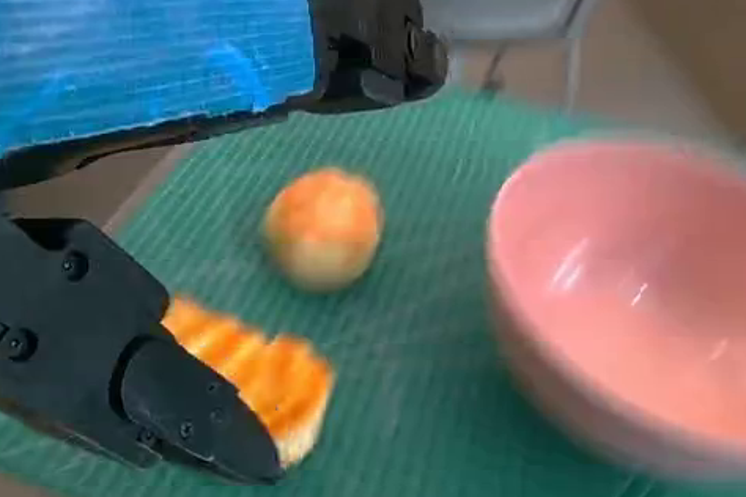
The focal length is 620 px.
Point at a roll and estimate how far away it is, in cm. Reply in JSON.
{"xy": [323, 225], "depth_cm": 37.3}
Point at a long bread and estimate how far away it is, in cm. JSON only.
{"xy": [255, 375], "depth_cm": 30.3}
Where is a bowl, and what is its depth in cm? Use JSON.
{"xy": [657, 304], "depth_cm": 38.6}
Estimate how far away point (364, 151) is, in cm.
49.1
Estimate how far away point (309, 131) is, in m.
0.504
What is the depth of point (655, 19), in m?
2.244
